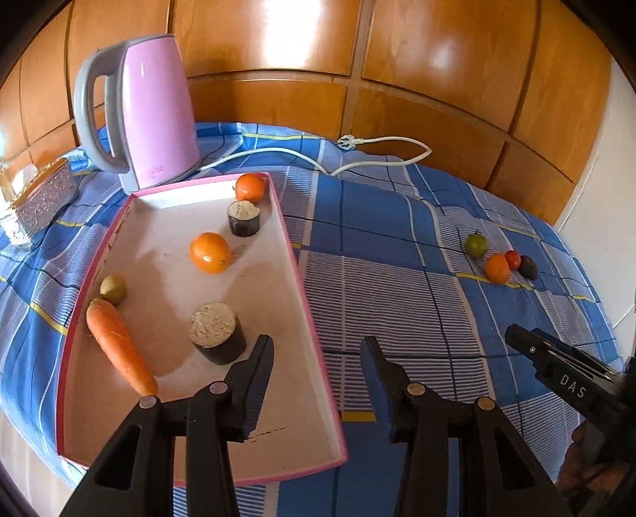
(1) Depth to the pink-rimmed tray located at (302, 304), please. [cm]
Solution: It's about 15.5 cm away.
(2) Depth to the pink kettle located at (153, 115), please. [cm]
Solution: Maybe 21.1 cm.
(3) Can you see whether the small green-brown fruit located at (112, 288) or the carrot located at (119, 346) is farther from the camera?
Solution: The small green-brown fruit, I'd say.
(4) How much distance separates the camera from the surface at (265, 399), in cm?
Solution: Roughly 13.7 cm.
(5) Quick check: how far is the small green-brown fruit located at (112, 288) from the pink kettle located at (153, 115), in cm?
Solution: The distance is about 22.9 cm.
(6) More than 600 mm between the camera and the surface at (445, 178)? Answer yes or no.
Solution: No.
